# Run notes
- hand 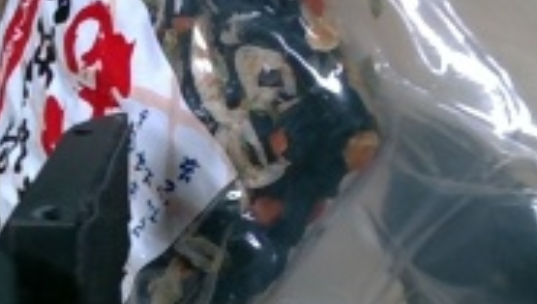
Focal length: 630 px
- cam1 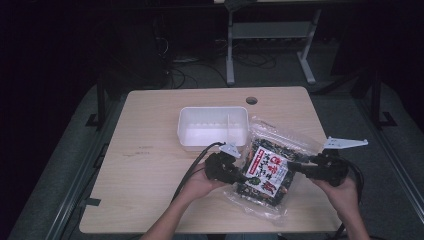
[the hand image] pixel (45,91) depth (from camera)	0.159 m
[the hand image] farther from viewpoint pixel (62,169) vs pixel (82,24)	pixel (82,24)
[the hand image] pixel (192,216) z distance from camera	0.120 m
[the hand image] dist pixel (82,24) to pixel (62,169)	0.074 m
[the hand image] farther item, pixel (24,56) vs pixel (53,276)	pixel (24,56)
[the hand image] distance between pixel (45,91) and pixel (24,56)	0.015 m
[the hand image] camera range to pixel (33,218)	0.071 m
